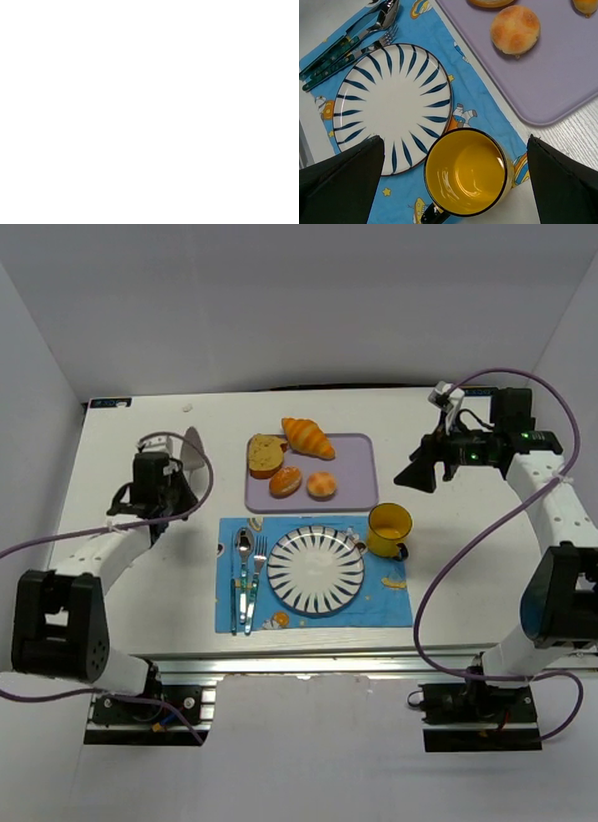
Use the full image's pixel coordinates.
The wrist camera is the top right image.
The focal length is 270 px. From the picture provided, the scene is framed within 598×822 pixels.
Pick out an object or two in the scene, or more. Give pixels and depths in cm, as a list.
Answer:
- blue placemat [402,214]: 36.6 cm
- purple tray [588,62]: 32.5 cm
- rounder orange-and-white bun [515,29]: 33.2 cm
- striped plate [393,104]: 41.0 cm
- yellow mug [466,172]: 33.7 cm

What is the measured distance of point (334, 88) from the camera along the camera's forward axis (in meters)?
0.469

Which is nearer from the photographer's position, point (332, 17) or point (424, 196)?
point (424, 196)

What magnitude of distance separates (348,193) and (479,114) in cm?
26.4

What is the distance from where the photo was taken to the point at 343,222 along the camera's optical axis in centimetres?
10.4

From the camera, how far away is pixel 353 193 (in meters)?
0.112

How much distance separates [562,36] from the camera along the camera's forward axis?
0.344 metres

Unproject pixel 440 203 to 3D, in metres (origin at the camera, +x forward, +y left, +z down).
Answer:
(0.270, 0.008, 0.093)

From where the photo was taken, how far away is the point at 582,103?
0.314 m

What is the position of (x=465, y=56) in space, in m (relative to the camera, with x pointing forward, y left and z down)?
(0.390, -0.025, -0.082)

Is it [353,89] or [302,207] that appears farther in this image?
[353,89]

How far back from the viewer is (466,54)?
0.390m

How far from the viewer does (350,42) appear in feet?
1.533

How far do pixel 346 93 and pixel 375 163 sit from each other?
33.7cm

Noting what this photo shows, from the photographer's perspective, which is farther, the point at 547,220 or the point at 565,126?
the point at 565,126

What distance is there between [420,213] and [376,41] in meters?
0.286

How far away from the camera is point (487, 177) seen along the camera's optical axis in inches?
12.90

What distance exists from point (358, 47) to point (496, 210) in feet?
1.144
